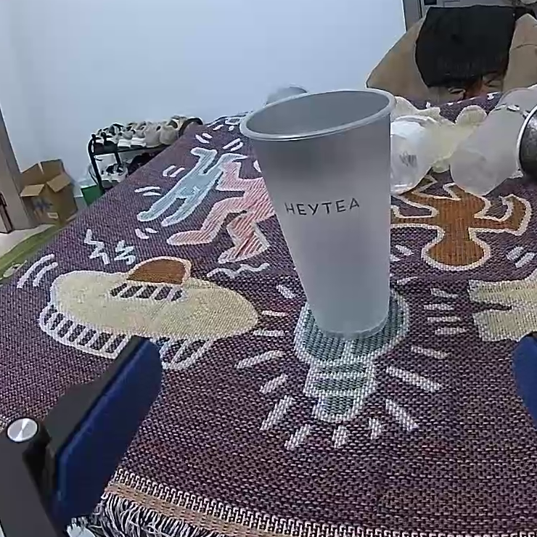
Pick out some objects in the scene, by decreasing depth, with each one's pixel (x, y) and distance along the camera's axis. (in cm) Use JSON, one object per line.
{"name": "cardboard box", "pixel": [46, 192], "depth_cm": 233.8}
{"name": "clear plastic cup", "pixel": [413, 144], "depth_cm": 46.0}
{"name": "clear plastic cup", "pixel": [324, 159], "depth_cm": 21.6}

